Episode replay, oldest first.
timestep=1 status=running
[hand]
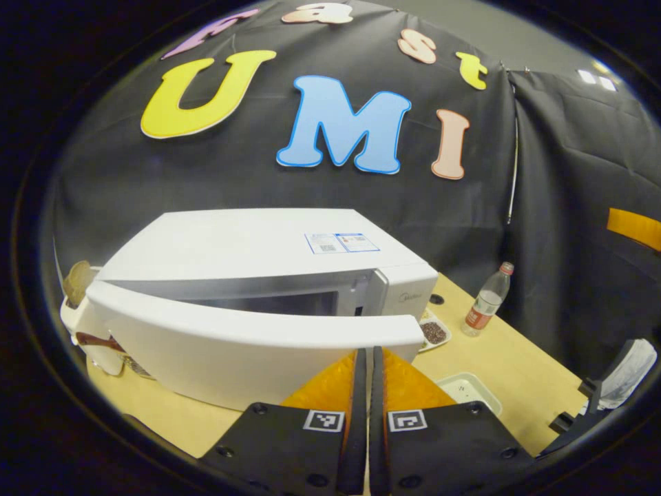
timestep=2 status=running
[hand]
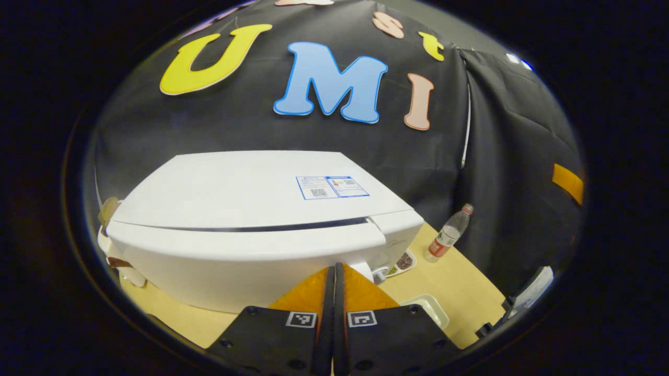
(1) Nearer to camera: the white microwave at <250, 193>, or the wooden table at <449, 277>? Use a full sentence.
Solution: Between the white microwave at <250, 193> and the wooden table at <449, 277>, the lens is nearest to the white microwave.
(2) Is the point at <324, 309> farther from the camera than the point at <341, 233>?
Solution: no
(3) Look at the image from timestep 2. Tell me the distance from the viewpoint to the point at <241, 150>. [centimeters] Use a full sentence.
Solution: The estimated depth of the point at <241, 150> from the camera is 39.3 cm.
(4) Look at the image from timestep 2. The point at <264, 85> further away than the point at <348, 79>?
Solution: no
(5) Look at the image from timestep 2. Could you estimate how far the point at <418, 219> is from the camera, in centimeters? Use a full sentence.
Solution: From the lens, the point at <418, 219> is about 18.3 cm away.
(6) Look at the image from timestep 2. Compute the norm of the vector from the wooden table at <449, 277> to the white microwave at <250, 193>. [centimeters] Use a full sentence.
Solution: Taking depth into account, the wooden table at <449, 277> and the white microwave at <250, 193> are 57.5 cm apart.
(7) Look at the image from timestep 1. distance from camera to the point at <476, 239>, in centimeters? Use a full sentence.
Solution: Relative to the camera, the point at <476, 239> sits at a depth of 75.3 cm.
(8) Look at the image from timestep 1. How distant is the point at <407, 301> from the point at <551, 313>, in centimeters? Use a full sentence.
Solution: The distance from the point at <551, 313> to the point at <407, 301> is 92.4 cm.
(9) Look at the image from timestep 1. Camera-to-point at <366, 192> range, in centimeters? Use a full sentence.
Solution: Seen from the camera, the point at <366, 192> lies at a depth of 59.5 cm.
